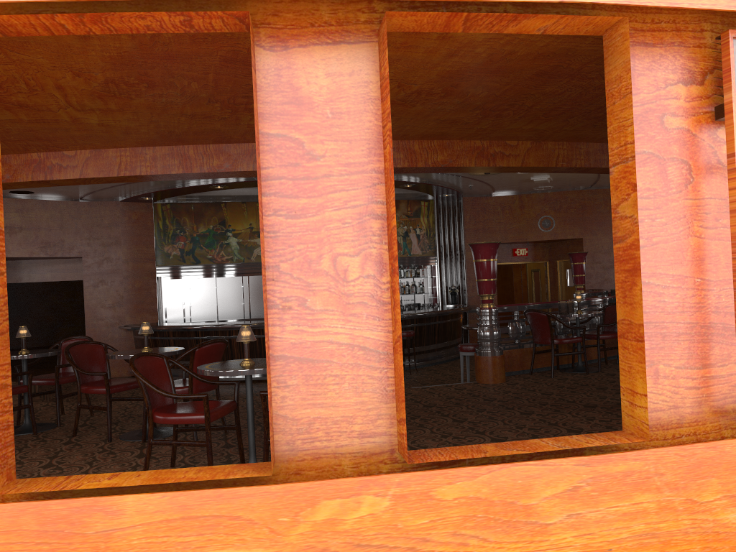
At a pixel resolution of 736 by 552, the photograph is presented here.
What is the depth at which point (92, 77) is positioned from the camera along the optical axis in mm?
3066

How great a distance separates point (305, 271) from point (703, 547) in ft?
5.32

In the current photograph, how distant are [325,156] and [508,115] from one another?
235 centimetres

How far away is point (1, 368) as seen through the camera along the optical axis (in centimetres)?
201

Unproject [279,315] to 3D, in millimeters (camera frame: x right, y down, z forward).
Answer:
(-297, 101, 2131)

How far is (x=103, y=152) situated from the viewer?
453cm

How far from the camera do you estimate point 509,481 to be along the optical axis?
2.01 metres

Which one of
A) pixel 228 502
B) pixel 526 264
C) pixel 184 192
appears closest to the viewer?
pixel 228 502

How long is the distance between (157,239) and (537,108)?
10.8m

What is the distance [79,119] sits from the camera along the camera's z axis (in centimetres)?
376

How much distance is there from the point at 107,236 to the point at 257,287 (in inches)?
128

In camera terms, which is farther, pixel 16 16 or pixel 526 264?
pixel 526 264

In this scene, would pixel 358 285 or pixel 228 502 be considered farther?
pixel 358 285

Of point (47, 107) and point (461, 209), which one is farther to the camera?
point (461, 209)

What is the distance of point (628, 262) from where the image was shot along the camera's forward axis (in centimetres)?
223

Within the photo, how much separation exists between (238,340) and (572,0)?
2.81 m

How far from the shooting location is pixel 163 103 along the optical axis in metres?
3.52

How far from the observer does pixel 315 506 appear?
192 cm

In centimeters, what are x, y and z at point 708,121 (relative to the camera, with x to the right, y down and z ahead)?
(129, -62, 241)

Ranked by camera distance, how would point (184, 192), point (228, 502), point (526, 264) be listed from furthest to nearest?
point (526, 264) > point (184, 192) > point (228, 502)

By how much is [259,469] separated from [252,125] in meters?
2.63

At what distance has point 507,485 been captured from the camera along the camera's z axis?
201 centimetres

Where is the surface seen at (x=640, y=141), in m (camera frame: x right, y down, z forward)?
(1.00, -0.53, 2.34)
